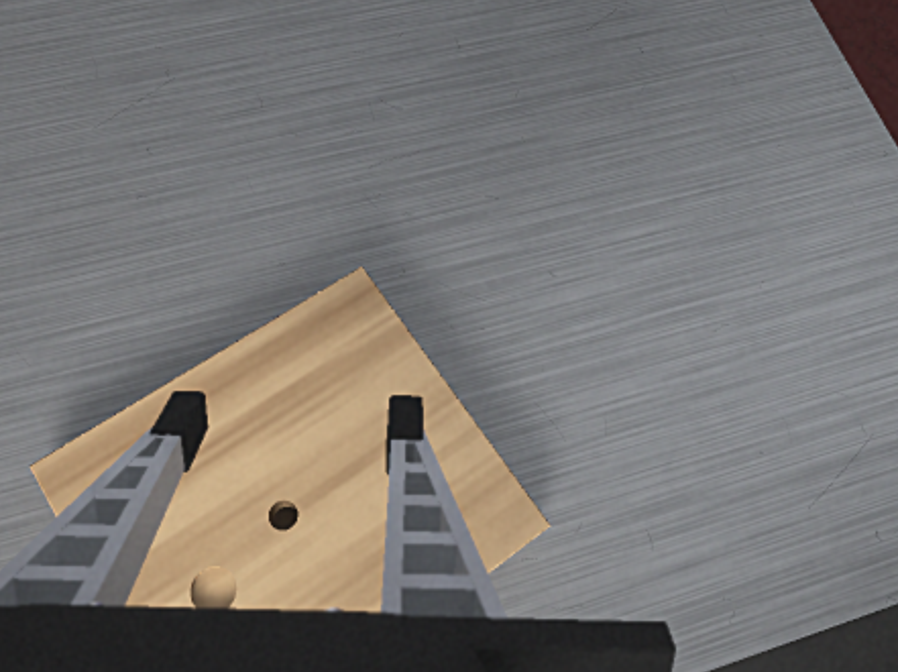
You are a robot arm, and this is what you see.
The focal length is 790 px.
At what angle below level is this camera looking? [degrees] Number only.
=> 70
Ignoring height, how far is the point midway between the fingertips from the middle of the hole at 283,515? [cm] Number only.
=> 2.0
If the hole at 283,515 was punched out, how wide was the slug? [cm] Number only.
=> 0.9
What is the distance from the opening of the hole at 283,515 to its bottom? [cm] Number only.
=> 1.5
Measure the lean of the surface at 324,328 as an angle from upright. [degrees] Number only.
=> 90
